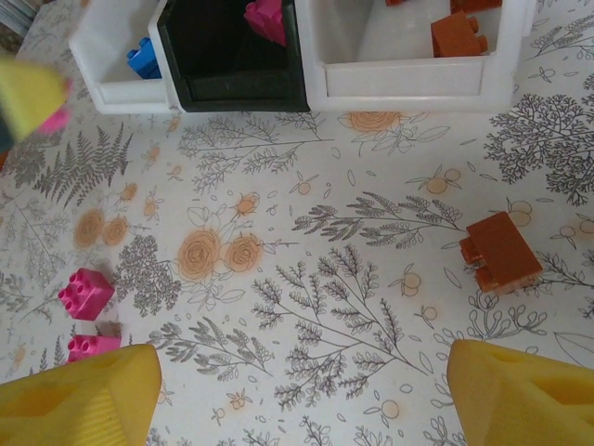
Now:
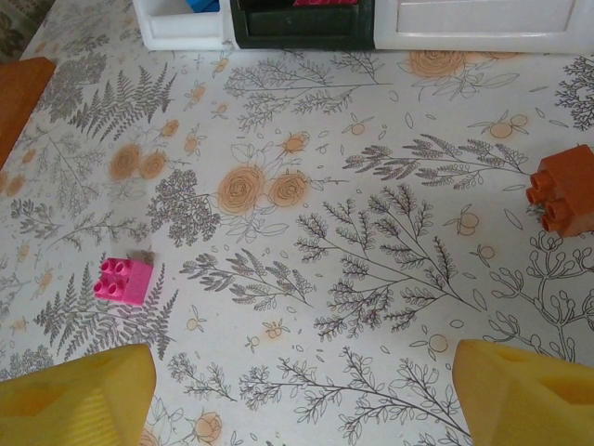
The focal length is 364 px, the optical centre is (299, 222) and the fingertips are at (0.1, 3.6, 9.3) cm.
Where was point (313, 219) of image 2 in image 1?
[267, 284]
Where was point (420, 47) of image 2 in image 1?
[352, 110]
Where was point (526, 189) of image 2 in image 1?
[461, 249]
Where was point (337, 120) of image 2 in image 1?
[284, 179]
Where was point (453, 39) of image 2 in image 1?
[381, 102]
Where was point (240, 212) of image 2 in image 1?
[200, 278]
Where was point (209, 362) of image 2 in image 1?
[179, 437]
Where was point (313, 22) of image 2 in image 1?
[250, 88]
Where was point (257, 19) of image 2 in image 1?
[198, 84]
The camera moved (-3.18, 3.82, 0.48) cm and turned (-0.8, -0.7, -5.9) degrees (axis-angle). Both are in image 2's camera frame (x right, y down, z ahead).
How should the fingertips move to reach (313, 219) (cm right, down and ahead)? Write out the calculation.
Same point in image 1: (267, 284)
Lens distortion: small
With the camera's turn undone = (267, 284) rotated by (0.8, 0.7, 5.9) degrees = (266, 275)
Shift in y = 275 - 219 = 56 px
Pixels from centre = 275 - 222 = 53 px
Depth = (focal length * move down - pixels from centre * move ahead) / shift = (364 * 3.82 - 53 * 0.48) / 56 = (1390.48 - 25.44) / 56 = 1365.04 / 56 = 24.4 cm
Right of the camera = (x - centre x) * depth / focal length = (313 - 299) * 24.4 / 364 = 0.9 cm
Down from the camera = (y - centre y) * depth / focal length = (219 - 222) * 24.4 / 364 = -0.2 cm
From the fingertips = (right, down, depth) - fingertips = (0.9, -0.2, 24.4) - (0.1, 3.6, 9.3) = (0.8, -3.8, 15.1) cm
Between the fingers? no
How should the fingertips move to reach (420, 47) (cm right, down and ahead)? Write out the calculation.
Same point in image 1: (352, 110)
Lens distortion: small
With the camera's turn undone = (352, 110) rotated by (0.8, 0.7, 5.9) degrees = (368, 111)
Shift in y = 111 - 47 = 64 px
Pixels from centre = 111 - 222 = -111 px
Depth = (focal length * move down - pixels from centre * move ahead) / shift = (364 * 3.82 - (-111) * 0.48) / 64 = (1390.48 - (-53.28)) / 64 = 1443.76 / 64 = 22.6 cm
Right of the camera = (x - centre x) * depth / focal length = (420 - 299) * 22.6 / 364 = 7.5 cm
Down from the camera = (y - centre y) * depth / focal length = (47 - 222) * 22.6 / 364 = -10.9 cm
From the fingertips = (right, down, depth) - fingertips = (7.5, -10.9, 22.6) - (0.1, 3.6, 9.3) = (7.4, -14.5, 13.3) cm
Between the fingers? no
